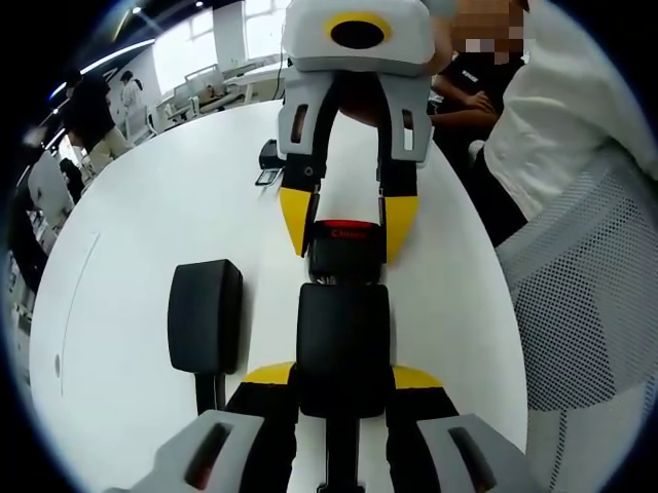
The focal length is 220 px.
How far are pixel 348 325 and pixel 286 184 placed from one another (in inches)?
3.69

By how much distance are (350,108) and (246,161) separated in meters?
0.179

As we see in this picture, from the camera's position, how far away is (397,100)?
0.332 ft

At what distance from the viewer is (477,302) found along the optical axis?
146 millimetres

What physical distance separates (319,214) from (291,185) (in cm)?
6.2

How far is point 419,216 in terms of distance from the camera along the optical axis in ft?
0.639

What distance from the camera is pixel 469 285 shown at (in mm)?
155

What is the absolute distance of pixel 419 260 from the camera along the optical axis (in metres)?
0.167

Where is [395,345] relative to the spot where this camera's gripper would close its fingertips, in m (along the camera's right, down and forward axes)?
(0.033, -0.005, 0.015)

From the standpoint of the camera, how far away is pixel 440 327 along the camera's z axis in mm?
137

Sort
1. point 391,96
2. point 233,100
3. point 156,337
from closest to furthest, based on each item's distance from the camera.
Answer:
1. point 391,96
2. point 156,337
3. point 233,100

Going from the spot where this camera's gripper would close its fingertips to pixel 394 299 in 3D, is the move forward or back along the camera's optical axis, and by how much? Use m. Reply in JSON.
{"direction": "forward", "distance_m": 0.033}

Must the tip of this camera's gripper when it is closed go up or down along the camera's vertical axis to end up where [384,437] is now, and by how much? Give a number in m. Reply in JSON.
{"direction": "down", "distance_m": 0.045}

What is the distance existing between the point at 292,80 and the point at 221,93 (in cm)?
268.6

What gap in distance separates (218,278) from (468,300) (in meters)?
0.180

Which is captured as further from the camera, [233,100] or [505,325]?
[233,100]

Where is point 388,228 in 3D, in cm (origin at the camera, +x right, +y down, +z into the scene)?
(3.1, -2.2, 13.5)

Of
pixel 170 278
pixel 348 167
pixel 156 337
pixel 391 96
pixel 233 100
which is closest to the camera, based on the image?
pixel 391 96

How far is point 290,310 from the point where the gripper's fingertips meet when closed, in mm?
52

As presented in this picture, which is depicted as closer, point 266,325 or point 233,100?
point 266,325

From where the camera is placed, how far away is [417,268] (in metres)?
0.163

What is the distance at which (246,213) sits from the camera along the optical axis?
7.63 inches

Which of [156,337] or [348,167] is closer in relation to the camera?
[156,337]

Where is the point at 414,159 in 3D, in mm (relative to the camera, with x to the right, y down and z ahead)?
(47, -63, 118)

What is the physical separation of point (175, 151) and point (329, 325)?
464 mm

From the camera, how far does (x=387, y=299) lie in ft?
0.374

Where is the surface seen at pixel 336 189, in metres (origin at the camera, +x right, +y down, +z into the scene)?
(-0.002, -0.074, 0.213)
